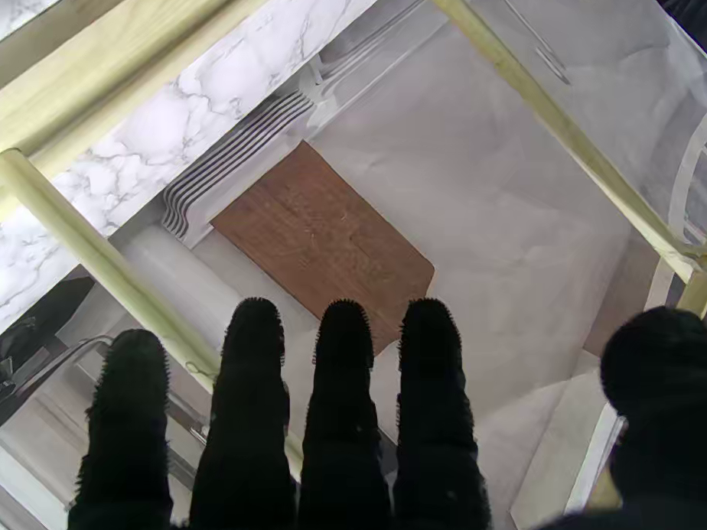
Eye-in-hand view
What's the length of the vector from the surface at column 5, row 222 to the surface at column 90, row 382, in mm? Use a full sentence. The Euclidean distance from the surface at column 5, row 222 to the surface at column 90, row 382 measures 209 mm.
How far off is the surface at column 405, row 281 from whoever took this picture, in mm? Use a full sentence. Along the camera's viewing axis, the surface at column 405, row 281 is 510 mm out.
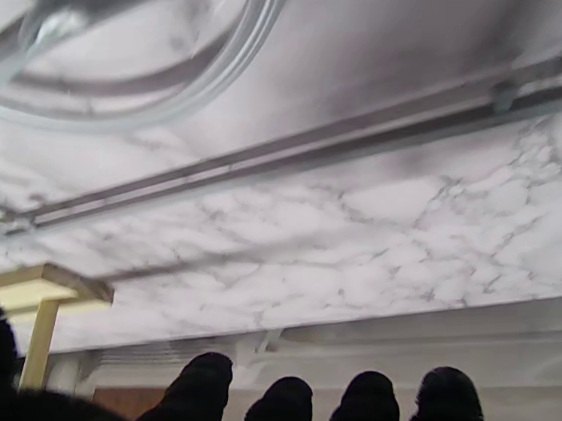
What's the length of the vector from the surface at column 308, row 374 to the surface at column 363, row 25, in mm? Use a full sentence. The Euclidean distance from the surface at column 308, row 374 to the surface at column 363, row 25 measures 461 mm.
How far off is the surface at column 308, row 374 from whoever took this picture, in mm? Use a full sentence. Along the camera's viewing axis, the surface at column 308, row 374 is 515 mm out.
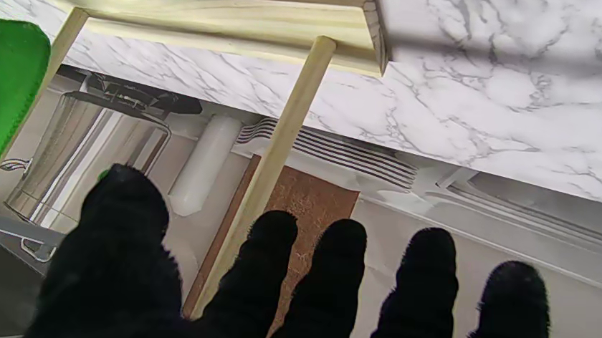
What's the length of the vector from the surface at column 428, row 54 to the surface at column 314, row 205, in mm? Use a full sentence. The Euclidean distance from the surface at column 428, row 54 to the surface at column 314, row 205 measures 290 mm.
How far off is the surface at column 535, row 17 from whoever took this picture, in mm? Use a full sentence. Along the camera's viewing axis, the surface at column 535, row 17 is 202 mm out.
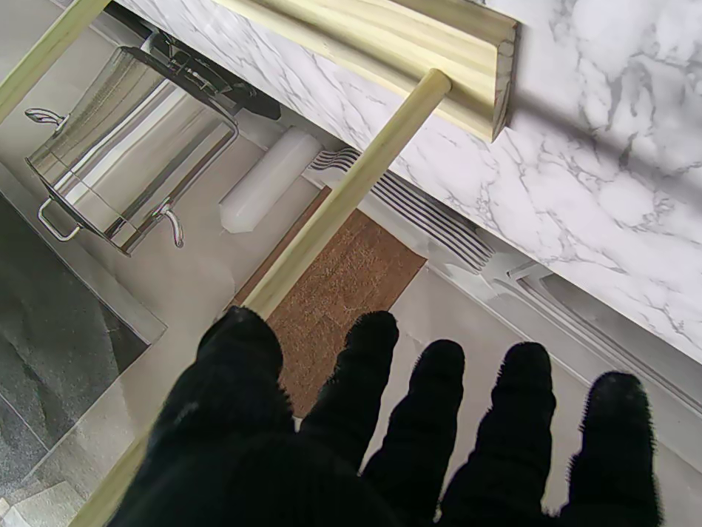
What's the length of the vector from the surface at column 157, row 95 to the surface at column 352, row 230, in mm? Use a full sentence. The Euclidean distance from the surface at column 157, row 95 to the surface at column 352, row 230 measures 390 mm.
How far off is the surface at column 554, row 295 from whoever took this picture, in mm? Use a full sentence. Along the camera's viewing axis, the surface at column 554, row 295 is 437 mm out.
